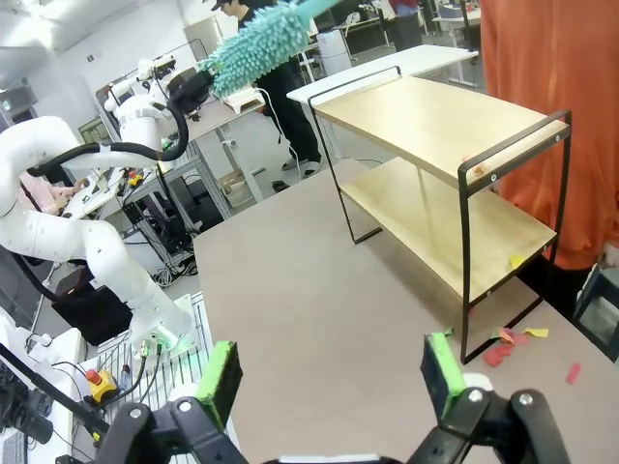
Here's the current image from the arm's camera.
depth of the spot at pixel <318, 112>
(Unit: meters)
around 0.594 m
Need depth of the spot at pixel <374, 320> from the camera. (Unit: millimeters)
around 639 mm
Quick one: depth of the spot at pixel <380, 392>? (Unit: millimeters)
around 524 mm
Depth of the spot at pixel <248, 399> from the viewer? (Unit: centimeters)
around 59.1 cm
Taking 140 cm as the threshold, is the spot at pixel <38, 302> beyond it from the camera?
yes
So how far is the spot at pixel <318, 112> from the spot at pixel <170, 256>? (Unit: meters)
around 2.337 m
